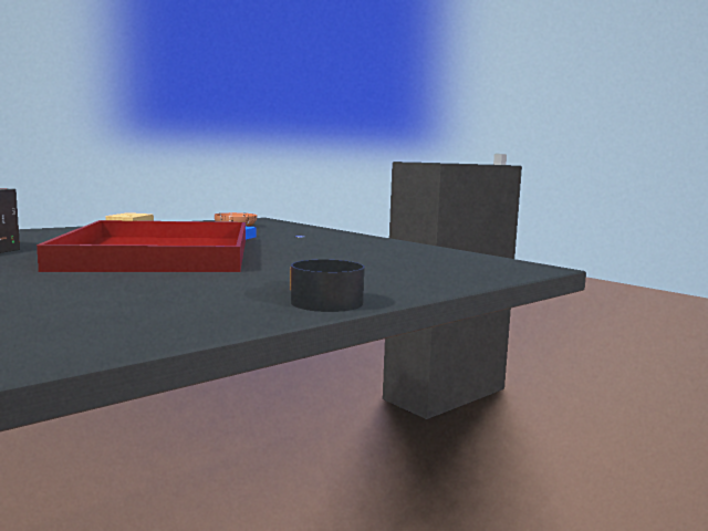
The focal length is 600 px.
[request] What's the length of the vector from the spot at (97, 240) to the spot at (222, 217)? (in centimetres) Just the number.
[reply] 29.6
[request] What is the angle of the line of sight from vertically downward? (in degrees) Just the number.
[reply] 80
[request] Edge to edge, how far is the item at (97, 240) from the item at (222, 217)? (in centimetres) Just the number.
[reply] 17.1
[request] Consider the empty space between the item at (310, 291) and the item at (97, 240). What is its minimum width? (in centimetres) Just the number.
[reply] 15.7
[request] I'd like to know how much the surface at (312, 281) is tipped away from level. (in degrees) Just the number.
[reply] 90
